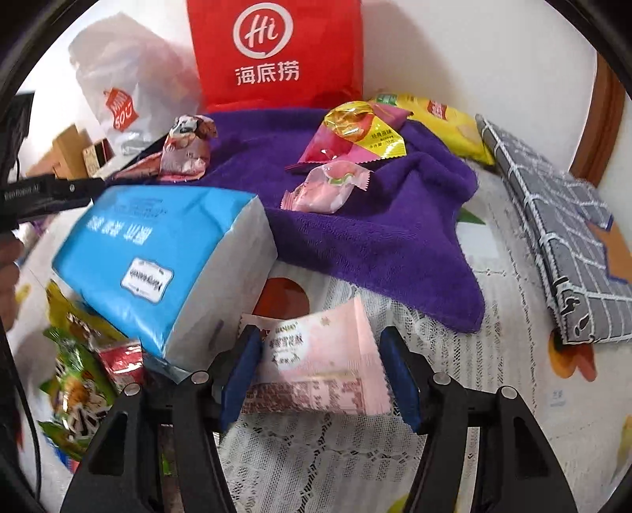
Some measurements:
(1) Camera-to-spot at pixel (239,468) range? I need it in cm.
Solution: 8.2cm
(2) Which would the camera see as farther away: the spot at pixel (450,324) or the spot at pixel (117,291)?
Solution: the spot at pixel (450,324)
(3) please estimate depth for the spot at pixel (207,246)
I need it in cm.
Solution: 8.9cm
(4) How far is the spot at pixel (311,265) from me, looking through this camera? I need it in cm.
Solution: 14.8cm
